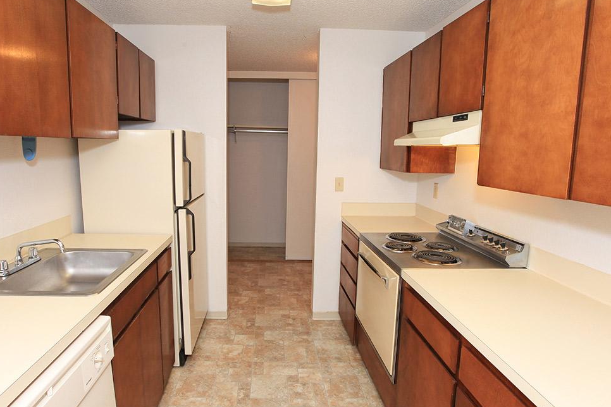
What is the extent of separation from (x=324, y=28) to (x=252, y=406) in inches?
108

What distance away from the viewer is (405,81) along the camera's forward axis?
2596 millimetres

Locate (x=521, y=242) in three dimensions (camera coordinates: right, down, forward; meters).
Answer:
(1.04, 0.19, 1.89)

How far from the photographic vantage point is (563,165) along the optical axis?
127 centimetres

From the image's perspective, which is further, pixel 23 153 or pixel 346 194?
pixel 346 194

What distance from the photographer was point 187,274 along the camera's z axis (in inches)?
96.8

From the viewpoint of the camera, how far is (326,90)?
120 inches

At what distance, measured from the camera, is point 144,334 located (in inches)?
70.9

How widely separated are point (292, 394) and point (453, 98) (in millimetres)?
1939

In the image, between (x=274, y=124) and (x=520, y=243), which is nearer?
(x=520, y=243)

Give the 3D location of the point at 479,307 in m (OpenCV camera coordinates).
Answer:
(0.63, 0.38, 1.40)

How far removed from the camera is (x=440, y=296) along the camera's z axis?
148cm

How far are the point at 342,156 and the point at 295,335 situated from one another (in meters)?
1.51

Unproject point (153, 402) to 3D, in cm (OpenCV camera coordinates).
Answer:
(-81, 106, 193)

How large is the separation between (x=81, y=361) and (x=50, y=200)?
134 centimetres

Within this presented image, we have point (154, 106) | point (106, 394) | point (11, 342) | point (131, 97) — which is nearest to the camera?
point (11, 342)

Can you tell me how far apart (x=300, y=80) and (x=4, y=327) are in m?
4.11

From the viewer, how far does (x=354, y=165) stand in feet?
10.3

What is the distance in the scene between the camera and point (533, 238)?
6.07ft

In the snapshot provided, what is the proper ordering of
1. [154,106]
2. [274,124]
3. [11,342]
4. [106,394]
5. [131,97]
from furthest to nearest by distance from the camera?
[274,124] > [154,106] > [131,97] > [106,394] > [11,342]

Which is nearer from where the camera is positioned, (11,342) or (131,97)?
(11,342)

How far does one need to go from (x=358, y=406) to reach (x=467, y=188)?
148cm

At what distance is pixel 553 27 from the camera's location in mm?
1285
